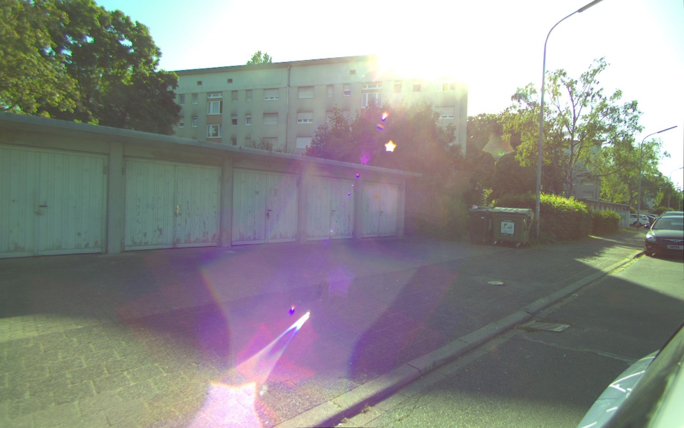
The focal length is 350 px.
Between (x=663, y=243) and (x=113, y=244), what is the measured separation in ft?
56.5

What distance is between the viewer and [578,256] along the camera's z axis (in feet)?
36.8

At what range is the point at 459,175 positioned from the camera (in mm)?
19280

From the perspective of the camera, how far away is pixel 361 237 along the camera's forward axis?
562 inches

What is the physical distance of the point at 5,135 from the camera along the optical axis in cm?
715

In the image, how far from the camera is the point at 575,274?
8.38 meters

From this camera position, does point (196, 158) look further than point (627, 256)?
No

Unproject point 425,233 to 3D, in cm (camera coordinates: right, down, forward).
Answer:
(389, 101, 1570)

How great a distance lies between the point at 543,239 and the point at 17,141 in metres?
16.8

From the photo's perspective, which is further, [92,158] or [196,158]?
[196,158]

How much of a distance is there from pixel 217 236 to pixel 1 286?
5.26 meters

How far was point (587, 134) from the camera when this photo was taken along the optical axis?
32571 mm

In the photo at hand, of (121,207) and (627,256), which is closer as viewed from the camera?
(121,207)

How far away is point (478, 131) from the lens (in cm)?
5739

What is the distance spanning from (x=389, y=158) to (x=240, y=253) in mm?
10276

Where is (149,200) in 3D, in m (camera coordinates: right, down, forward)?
(-4.84, -0.23, 9.11)

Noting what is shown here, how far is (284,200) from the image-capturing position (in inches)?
470

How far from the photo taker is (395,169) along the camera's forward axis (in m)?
14.3

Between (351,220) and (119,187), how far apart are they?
8121mm

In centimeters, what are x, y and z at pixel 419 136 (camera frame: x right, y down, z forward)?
(370, -318, 1592)

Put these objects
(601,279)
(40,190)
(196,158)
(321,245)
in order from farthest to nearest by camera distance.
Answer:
(321,245)
(196,158)
(601,279)
(40,190)

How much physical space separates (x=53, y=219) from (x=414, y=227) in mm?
12717

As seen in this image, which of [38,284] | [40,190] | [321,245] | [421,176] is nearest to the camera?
[38,284]
